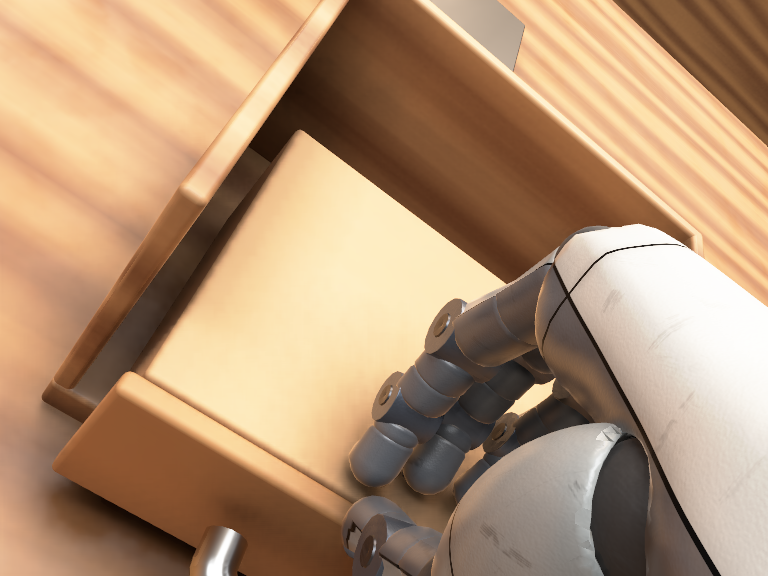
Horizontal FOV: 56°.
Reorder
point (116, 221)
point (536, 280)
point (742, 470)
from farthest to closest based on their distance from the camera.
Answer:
1. point (116, 221)
2. point (536, 280)
3. point (742, 470)

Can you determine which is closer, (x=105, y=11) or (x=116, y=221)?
(x=116, y=221)

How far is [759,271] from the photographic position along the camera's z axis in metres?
0.65

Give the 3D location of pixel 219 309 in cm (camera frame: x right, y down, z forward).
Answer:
(-4.4, 0.6, 19.7)

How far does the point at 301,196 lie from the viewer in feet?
0.78

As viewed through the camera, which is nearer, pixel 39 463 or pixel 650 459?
pixel 650 459

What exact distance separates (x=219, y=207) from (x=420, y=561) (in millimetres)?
198

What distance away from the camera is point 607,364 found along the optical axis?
10.7 cm

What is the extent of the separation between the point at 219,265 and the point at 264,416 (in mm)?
45

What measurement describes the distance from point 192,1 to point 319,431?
27.4 cm

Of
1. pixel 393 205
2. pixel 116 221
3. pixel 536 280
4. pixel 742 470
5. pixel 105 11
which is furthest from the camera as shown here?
pixel 105 11

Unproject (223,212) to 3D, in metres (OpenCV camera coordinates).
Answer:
(-0.066, -0.031, 0.299)

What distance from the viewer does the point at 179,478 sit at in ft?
0.63

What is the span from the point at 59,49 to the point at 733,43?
1.83m

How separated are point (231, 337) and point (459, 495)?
0.251ft

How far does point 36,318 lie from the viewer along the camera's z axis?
0.25 metres

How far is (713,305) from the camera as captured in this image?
0.10 meters

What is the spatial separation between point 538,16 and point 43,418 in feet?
1.83

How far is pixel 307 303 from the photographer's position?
0.709 ft

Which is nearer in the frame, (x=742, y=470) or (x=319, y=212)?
(x=742, y=470)

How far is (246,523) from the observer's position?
0.657 ft

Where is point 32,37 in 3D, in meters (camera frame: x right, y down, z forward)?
(-0.148, -0.105, 0.306)

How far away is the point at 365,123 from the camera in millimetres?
302
